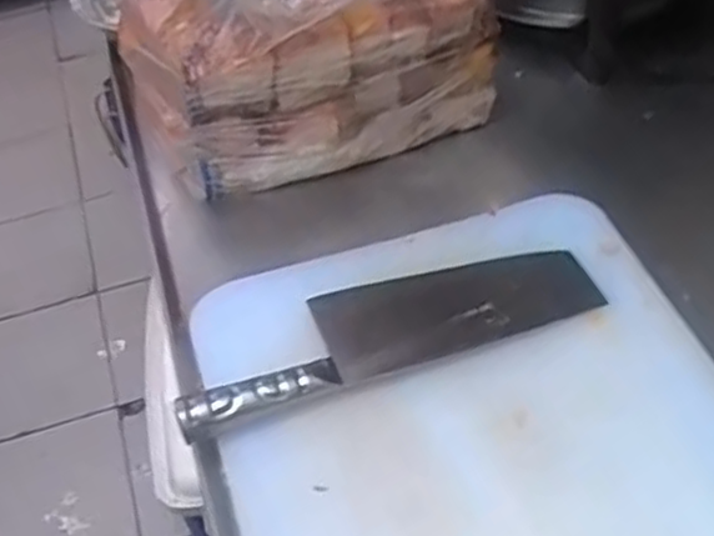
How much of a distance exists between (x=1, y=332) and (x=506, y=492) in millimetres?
1561

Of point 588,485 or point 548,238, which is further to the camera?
point 548,238

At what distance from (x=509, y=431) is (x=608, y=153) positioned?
0.365 meters

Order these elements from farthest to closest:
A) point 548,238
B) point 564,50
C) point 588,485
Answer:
point 564,50
point 548,238
point 588,485

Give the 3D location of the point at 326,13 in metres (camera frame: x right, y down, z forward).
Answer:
(-0.024, -0.203, 0.684)

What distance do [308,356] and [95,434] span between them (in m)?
1.130

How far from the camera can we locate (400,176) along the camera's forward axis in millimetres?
816

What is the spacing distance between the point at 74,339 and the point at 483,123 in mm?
1325

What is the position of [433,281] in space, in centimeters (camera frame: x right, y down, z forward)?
(5.9, 1.0, 66.3)

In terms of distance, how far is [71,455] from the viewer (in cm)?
160.2

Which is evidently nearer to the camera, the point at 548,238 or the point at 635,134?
the point at 548,238

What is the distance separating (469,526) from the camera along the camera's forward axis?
0.561 meters

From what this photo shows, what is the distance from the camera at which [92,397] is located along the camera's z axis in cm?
186.7

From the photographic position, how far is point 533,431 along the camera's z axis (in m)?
0.578

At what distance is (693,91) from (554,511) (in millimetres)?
488

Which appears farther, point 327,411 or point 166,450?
point 166,450

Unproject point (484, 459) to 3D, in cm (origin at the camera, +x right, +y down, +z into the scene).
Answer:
(8.4, 12.5, 57.3)

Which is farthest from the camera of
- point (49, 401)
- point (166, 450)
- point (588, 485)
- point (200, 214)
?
point (49, 401)

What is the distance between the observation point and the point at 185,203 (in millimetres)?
773

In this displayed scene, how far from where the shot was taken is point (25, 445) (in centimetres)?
161.2

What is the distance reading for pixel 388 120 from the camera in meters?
0.762

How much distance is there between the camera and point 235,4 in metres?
0.692

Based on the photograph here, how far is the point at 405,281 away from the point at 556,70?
0.339 metres
